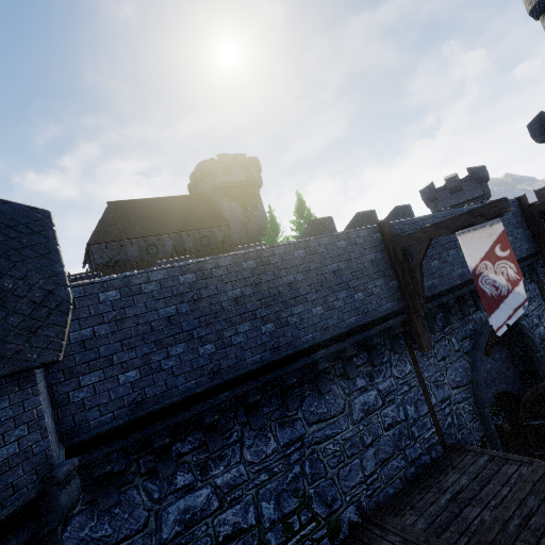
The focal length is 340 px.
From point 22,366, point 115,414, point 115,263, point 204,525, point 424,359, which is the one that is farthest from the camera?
point 115,263

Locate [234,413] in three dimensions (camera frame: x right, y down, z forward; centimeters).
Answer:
(-82, 302, 738)

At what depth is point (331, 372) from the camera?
29.3ft

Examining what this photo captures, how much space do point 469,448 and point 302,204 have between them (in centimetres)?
3254

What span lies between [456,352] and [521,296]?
420cm

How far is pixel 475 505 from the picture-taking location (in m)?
7.94

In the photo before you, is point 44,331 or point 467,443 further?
point 467,443

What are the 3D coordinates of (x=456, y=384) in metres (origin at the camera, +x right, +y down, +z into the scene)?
(5.98, 3.64, 11.40)

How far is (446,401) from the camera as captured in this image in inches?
432

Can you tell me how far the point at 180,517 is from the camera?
6416 mm

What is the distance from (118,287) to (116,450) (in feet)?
9.13

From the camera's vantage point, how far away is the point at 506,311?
853 centimetres

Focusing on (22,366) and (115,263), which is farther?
(115,263)

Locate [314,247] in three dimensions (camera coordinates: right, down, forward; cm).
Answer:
(109, -67, 895)

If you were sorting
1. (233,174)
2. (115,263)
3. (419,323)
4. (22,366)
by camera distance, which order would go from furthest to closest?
1. (233,174)
2. (115,263)
3. (419,323)
4. (22,366)

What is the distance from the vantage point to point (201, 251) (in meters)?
36.3

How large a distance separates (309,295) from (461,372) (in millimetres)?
6865

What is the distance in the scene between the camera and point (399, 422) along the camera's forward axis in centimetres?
973

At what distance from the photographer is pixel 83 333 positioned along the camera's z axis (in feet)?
19.1

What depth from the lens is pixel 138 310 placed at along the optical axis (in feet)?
20.9

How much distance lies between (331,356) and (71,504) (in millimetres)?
6431

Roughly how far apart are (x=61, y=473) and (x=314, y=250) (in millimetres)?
6795

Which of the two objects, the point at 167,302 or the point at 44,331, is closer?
the point at 44,331
